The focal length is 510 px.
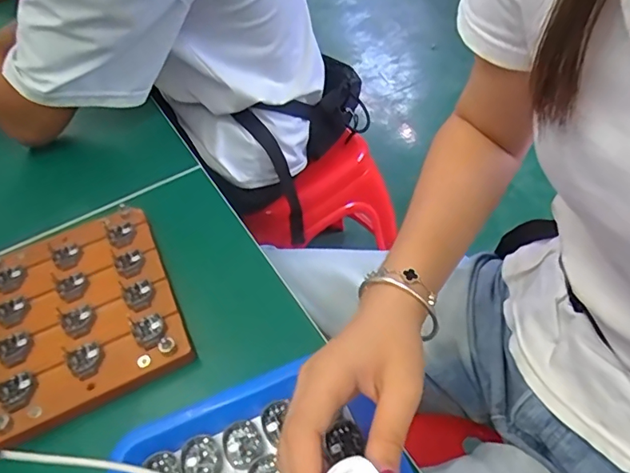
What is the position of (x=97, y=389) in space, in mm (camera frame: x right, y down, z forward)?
(-160, 111, 384)

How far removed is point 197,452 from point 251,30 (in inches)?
19.40

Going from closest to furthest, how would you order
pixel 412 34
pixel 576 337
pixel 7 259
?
pixel 576 337 < pixel 7 259 < pixel 412 34

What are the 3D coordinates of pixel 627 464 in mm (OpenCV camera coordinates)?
(213, 155, 348)

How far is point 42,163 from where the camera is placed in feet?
2.027

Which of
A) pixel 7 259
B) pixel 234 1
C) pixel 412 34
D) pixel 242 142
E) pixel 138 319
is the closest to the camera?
pixel 138 319

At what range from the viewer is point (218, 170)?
72.8 centimetres

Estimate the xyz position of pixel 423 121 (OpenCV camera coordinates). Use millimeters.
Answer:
(379, -403, 1754)

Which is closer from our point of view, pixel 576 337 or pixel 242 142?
pixel 576 337

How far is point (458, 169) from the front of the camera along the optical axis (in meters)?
0.386

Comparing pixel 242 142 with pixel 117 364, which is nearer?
pixel 117 364

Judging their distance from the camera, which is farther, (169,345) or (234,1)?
(234,1)

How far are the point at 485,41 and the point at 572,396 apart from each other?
0.261 m

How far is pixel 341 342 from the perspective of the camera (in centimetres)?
29.1

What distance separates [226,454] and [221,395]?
3.7cm

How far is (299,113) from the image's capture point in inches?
29.92

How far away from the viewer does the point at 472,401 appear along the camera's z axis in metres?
0.525

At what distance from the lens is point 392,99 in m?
1.776

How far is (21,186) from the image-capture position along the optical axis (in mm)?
625

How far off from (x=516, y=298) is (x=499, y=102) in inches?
6.84

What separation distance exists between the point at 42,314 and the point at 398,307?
1.000ft

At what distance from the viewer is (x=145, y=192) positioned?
53.9 centimetres
